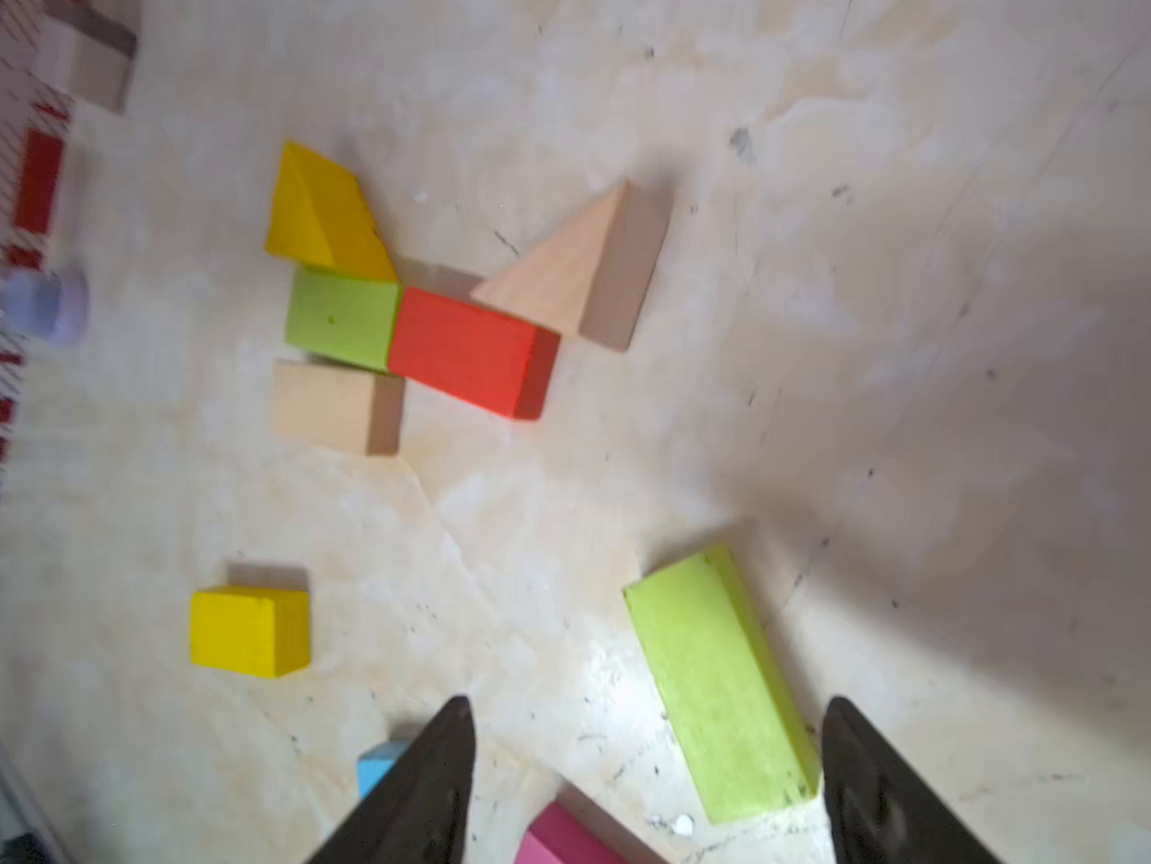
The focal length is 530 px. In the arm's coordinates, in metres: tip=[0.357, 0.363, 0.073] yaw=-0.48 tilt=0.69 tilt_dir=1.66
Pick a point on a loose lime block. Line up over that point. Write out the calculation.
Loose lime block: pixel (719, 688)
Where the gripper would land: (712, 662)
Gap right in the picture ≈ 0.002 m
Gap up in the picture ≈ -0.006 m
Picture right, in the arm's axes = (cos(yaw), sin(yaw)) = (cos(-0.48), sin(-0.48)) = (0.887, -0.462)
Picture up, in the arm's axes = (-sin(yaw), cos(yaw)) = (0.462, 0.887)
Move = gap right · picture right + gap up · picture up = 0.002 · (0.887, -0.462) + (-0.006) · (0.462, 0.887) = (-0.001, -0.006) m
New position = tip + move = (0.357, 0.363) + (-0.001, -0.006) = (0.356, 0.357) m
Distance to move = √((-0.001)² + (-0.006)²) = 0.006 m
Lined up to begin with (within 0.02 m)? 0.006 < 0.02, so yes
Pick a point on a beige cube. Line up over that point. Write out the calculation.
Beige cube: pixel (93, 48)
Where the gripper would land: (712, 662)
Gap right in the picture ≈ -0.342 m
Gap up in the picture ≈ 0.264 m
Picture right, in the arm's axes = (cos(yaw), sin(yaw)) = (cos(-0.48), sin(-0.48)) = (0.887, -0.462)
Picture up, in the arm's axes = (-sin(yaw), cos(yaw)) = (0.462, 0.887)
Move = gap right · picture right + gap up · picture up = -0.342 · (0.887, -0.462) + 0.264 · (0.462, 0.887) = (-0.181, 0.392) m
New position = tip + move = (0.357, 0.363) + (-0.181, 0.392) = (0.176, 0.755) m
Distance to move = √((-0.181)² + 0.392²) = 0.432 m
Lined up to begin with (within 0.02 m)? 0.432 ≥ 0.02, so no
